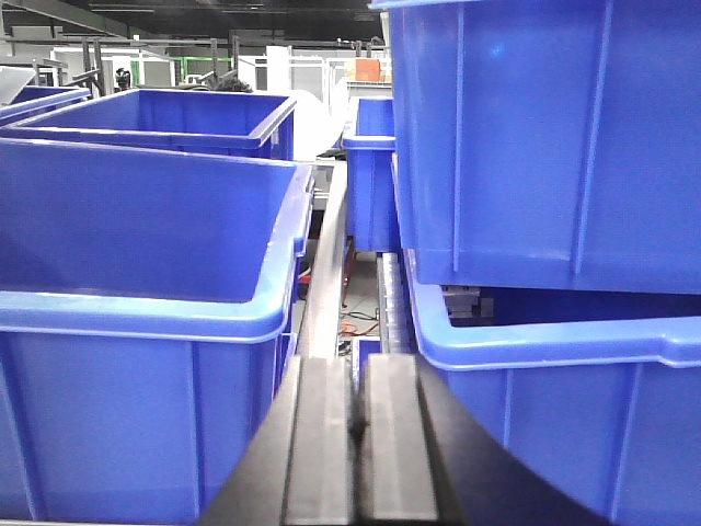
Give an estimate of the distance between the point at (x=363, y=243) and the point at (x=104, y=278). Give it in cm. 33.4
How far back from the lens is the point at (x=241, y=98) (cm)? 102.1
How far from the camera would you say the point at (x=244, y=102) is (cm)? 102.2
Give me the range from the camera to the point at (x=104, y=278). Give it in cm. 63.4
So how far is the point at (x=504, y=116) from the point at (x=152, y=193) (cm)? 41.9
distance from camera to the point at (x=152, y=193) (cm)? 59.1
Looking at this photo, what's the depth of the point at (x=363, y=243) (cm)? 76.5
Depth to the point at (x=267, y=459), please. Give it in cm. 8.4
